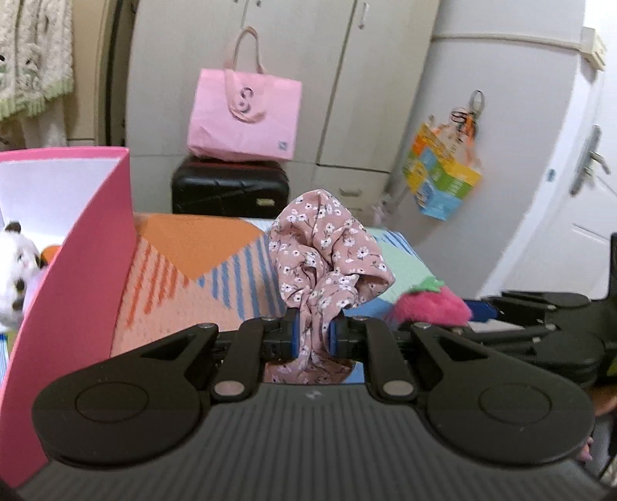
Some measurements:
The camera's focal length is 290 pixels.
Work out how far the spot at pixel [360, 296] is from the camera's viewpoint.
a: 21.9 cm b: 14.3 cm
b
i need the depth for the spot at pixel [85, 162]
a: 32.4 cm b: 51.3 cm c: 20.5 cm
c
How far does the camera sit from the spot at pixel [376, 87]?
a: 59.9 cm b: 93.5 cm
b
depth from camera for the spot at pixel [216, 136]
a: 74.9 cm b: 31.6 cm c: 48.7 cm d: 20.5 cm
a
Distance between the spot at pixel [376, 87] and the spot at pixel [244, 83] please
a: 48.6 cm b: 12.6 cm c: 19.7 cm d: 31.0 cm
a
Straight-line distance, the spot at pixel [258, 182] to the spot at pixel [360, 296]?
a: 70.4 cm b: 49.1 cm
a
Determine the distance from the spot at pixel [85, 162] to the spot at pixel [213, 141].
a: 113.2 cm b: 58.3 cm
b
